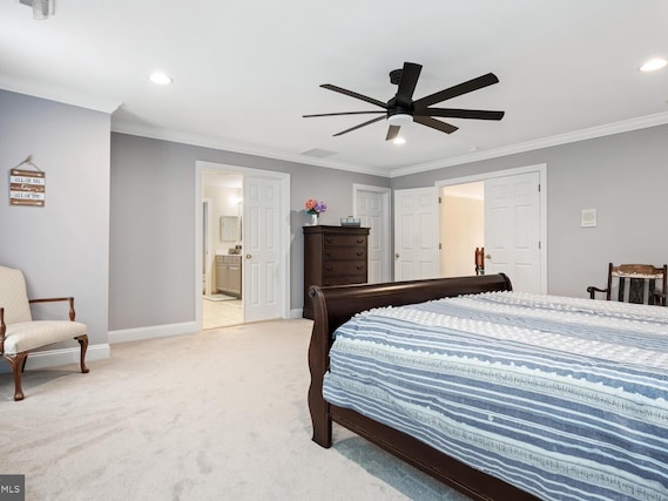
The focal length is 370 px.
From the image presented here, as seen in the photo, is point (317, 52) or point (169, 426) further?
point (317, 52)

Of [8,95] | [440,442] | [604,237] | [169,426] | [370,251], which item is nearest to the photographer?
[440,442]

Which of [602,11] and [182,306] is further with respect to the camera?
[182,306]

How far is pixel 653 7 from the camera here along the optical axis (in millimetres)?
2261

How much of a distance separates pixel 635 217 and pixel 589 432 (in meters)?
4.17

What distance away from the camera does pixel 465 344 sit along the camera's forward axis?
1.45 metres

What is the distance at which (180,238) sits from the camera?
458cm

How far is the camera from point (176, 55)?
2.72 metres

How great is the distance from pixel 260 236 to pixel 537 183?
12.6ft

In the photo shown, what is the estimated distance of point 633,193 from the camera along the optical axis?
13.9ft

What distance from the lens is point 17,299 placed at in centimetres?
295

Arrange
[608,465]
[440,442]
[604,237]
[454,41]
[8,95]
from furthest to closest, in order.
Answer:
[604,237] > [8,95] > [454,41] > [440,442] > [608,465]

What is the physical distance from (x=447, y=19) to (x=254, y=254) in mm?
3844

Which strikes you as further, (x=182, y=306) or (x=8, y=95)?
(x=182, y=306)

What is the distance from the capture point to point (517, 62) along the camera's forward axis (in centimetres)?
289

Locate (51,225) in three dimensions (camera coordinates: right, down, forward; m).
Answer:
(-2.53, -0.22, 3.24)

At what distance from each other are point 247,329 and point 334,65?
3354 mm

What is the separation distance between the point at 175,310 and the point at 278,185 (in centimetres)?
232

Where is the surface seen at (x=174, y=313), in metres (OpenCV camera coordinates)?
(-1.96, 0.78, 4.51)

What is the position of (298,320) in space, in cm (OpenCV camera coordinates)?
(-52, 103, 546)

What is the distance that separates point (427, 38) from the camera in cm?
254

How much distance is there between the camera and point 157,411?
2.39 m

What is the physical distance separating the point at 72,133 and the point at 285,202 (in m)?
2.83
